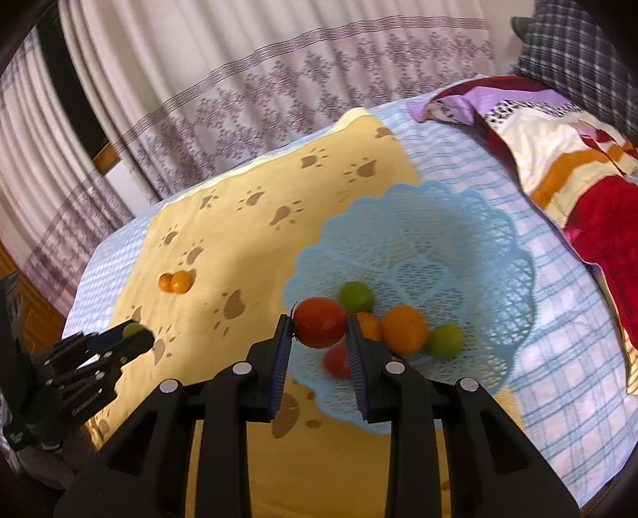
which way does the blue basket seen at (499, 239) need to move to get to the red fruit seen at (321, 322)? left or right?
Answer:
left
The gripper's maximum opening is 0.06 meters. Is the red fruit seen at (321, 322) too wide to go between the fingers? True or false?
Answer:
false
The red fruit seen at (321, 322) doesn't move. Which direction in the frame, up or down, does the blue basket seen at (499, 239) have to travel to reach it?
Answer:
down
